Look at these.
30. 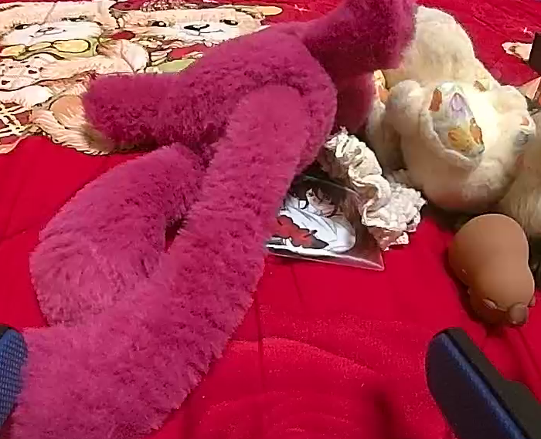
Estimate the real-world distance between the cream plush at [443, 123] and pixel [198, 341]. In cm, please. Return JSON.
{"answer_cm": 13}
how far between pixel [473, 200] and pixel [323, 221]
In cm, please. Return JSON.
{"answer_cm": 7}
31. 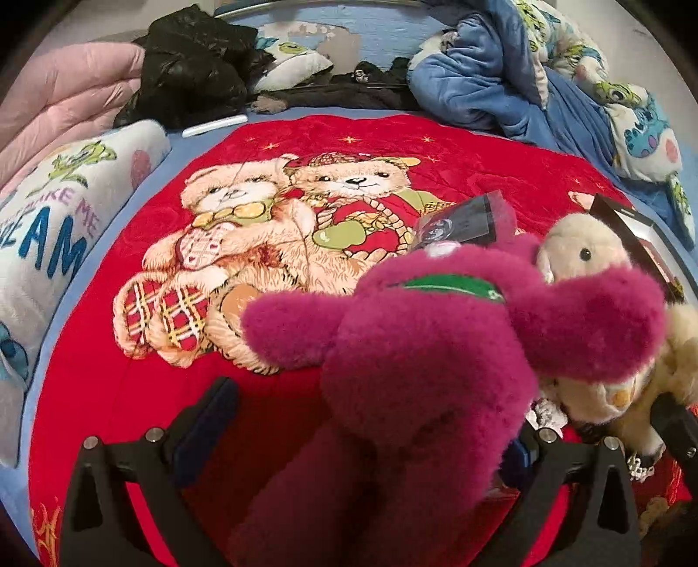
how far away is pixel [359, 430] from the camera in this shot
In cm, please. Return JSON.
{"answer_cm": 7}
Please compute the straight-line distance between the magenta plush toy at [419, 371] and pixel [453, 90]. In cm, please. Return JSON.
{"answer_cm": 69}
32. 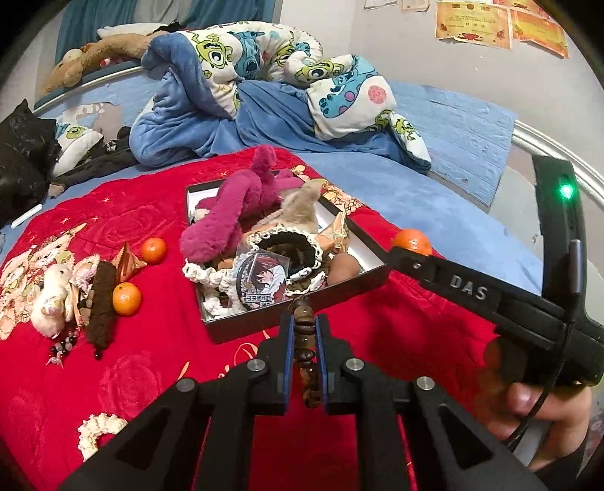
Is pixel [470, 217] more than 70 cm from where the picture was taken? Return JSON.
{"answer": false}
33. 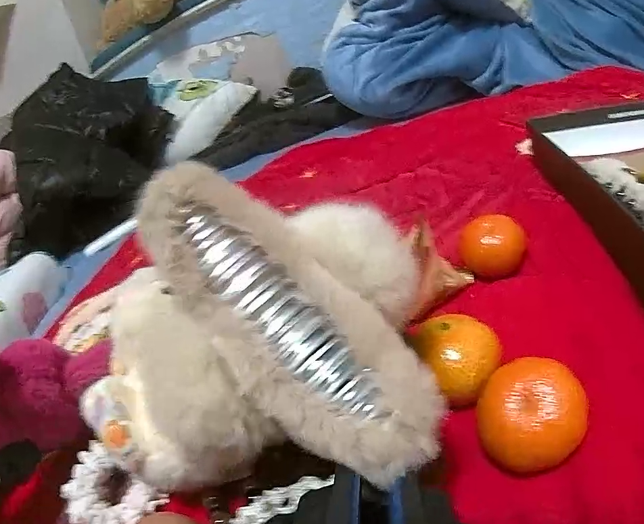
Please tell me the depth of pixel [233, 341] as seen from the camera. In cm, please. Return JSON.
{"answer_cm": 11}
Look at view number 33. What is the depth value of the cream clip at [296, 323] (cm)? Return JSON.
{"answer_cm": 10}
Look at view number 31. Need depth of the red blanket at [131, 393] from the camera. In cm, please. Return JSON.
{"answer_cm": 10}
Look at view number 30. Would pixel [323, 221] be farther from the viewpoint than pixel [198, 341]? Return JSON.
{"answer": true}
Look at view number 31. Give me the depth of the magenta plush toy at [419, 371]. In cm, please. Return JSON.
{"answer_cm": 6}
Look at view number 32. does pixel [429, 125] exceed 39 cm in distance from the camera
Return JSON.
{"answer": true}
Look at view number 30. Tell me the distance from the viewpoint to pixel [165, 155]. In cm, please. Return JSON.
{"answer_cm": 17}
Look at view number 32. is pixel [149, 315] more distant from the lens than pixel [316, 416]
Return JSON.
{"answer": true}
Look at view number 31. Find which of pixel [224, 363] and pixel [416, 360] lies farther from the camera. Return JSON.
{"answer": "pixel [224, 363]"}
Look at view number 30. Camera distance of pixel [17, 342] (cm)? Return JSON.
{"answer_cm": 10}
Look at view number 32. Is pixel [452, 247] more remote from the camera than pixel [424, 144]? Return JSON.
{"answer": false}
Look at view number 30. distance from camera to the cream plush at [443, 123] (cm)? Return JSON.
{"answer_cm": 18}
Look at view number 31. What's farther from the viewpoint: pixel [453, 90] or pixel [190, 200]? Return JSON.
{"answer": "pixel [453, 90]"}
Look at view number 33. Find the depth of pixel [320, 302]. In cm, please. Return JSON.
{"answer_cm": 11}
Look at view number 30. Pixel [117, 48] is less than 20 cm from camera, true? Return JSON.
{"answer": false}
